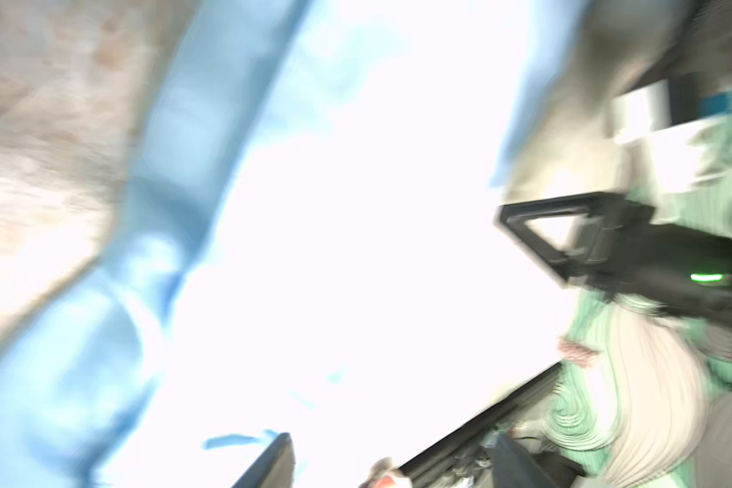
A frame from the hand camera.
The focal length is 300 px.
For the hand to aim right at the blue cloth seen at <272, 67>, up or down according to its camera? up
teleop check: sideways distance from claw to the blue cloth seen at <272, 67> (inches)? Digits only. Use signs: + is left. 2.2
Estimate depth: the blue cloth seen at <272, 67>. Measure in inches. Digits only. 5.8
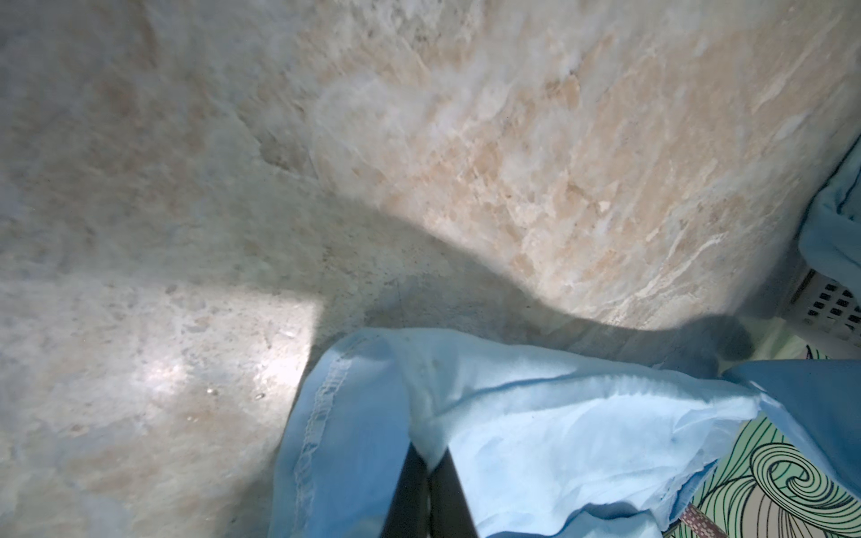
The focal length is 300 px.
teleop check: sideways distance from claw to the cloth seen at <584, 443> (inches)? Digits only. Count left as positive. -4.3
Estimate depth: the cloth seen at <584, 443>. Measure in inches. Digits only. 8.0
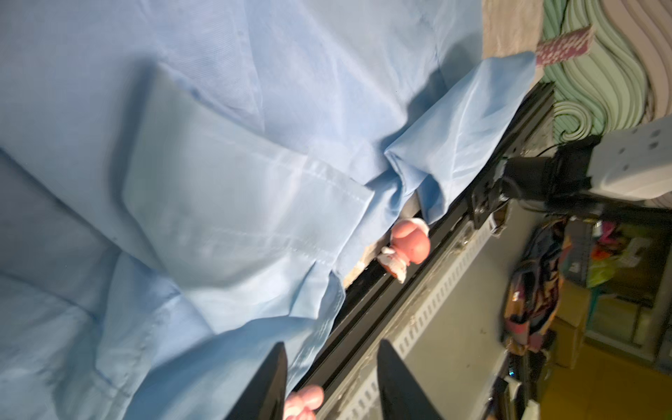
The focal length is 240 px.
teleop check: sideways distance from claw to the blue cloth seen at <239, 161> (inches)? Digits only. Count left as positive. 1.8
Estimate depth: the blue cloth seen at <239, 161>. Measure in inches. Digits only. 4.9
